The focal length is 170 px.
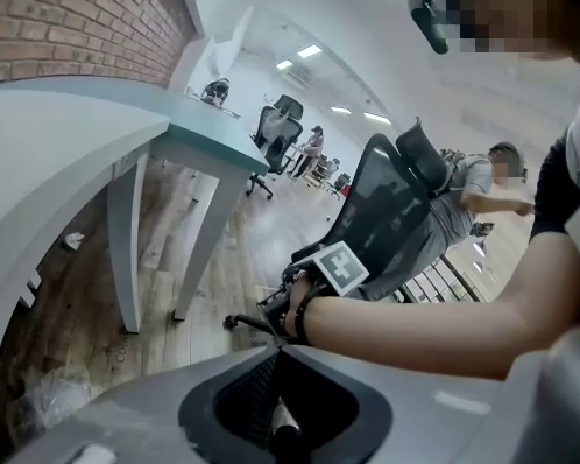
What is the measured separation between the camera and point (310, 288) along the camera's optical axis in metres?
0.23

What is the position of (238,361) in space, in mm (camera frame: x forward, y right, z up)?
(73, -26, -67)

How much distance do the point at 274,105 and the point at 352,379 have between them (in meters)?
2.24

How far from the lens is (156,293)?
66.7 centimetres

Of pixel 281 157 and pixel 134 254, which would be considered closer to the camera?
pixel 134 254

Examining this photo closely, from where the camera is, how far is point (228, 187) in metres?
0.37

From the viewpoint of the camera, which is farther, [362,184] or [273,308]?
[362,184]

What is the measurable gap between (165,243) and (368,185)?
43.28 inches

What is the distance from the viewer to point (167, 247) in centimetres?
90.1

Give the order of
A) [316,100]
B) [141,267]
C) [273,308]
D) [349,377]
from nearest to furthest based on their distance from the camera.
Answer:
[349,377], [273,308], [141,267], [316,100]

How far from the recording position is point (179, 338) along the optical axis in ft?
1.91

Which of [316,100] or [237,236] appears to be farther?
[316,100]

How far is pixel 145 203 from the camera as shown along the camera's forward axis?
3.418 feet

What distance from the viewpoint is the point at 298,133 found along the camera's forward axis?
73.84 inches

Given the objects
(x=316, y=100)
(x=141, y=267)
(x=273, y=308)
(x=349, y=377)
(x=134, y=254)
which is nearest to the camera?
(x=349, y=377)

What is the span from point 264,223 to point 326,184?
386.3 cm

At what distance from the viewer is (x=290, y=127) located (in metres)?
1.81

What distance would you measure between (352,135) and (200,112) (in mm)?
5711

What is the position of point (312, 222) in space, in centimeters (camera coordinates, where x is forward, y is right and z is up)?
(278.0, 35.8, 15.8)

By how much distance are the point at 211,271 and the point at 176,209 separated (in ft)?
2.03

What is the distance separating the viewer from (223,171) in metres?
0.34

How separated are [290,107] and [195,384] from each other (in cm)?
214.6

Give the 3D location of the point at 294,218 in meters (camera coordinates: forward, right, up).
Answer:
(2.416, 0.057, 0.184)
